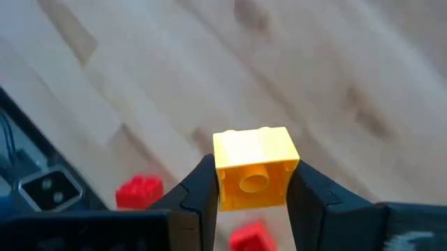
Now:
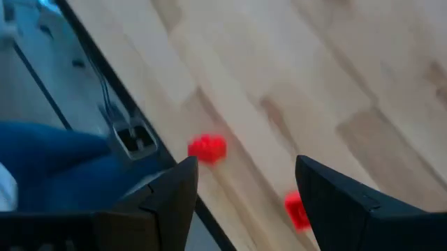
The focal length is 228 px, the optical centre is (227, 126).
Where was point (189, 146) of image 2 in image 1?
[117, 190]
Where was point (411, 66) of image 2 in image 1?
[331, 90]
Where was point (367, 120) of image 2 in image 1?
[300, 147]
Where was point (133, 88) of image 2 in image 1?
[48, 129]
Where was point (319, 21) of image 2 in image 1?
[240, 49]
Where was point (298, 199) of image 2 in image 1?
[243, 237]
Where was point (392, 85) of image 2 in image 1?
[318, 110]
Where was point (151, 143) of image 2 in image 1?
[76, 194]
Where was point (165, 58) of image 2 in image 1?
[82, 93]
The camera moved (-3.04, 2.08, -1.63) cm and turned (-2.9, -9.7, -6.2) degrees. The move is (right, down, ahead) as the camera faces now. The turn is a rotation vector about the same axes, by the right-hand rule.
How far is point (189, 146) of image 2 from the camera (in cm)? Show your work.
In image 1: (117, 190)
Lens distortion: small
With the camera's turn undone = (117, 190) rotated by (2.9, 9.7, 6.2) degrees = (157, 165)
Parallax in x = 157 - 189 = -32 px
Pixels from centre = 157 - 227 = -70 px
Depth = (focal length * move right - pixels from centre * move ahead) / parallax = (228 * (-3.04) - (-70) * (-1.63)) / (-32) = (-693.12 - 114.1) / (-32) = -807.22 / (-32) = 25.2 cm
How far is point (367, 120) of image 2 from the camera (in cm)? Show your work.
In image 1: (300, 147)
Lens distortion: small
With the camera's turn undone = (300, 147) rotated by (2.9, 9.7, 6.2) degrees = (343, 147)
Parallax in y = 147 - 120 = 27 px
Pixels from centre = 147 - 126 = 21 px
Depth = (focal length * move down - pixels from centre * move ahead) / parallax = (228 * 2.08 - 21 * (-1.63)) / 27 = (474.24 - (-34.23)) / 27 = 508.47 / 27 = 18.8 cm
